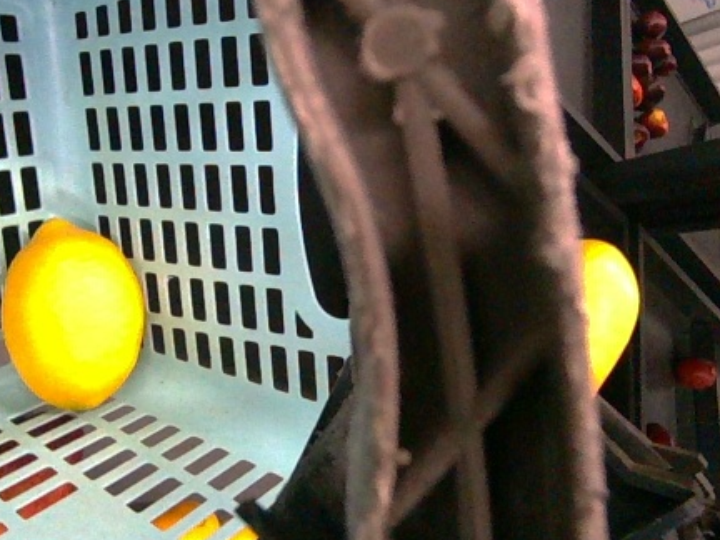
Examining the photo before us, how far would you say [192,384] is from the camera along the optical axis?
1.074 feet

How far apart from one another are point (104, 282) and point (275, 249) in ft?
0.288

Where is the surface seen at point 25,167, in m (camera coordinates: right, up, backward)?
(-0.163, 0.050, -0.312)

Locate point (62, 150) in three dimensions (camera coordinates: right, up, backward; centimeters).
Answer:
(-14.4, 5.8, -31.1)

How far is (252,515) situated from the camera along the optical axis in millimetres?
86

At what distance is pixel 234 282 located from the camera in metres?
0.302

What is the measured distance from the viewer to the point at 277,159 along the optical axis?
264 mm

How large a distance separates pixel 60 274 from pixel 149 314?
54mm

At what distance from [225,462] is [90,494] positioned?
2.13 inches

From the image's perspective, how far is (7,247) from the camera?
31.0cm

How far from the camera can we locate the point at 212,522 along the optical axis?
251 mm

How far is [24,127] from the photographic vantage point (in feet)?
1.019

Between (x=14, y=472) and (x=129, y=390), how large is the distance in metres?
0.064

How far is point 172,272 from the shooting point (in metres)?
0.319

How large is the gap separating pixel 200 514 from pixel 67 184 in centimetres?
17.4

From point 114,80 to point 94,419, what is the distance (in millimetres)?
158

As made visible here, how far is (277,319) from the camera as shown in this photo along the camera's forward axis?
0.976ft

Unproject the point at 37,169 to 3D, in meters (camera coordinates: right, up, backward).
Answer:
(-0.159, 0.050, -0.317)
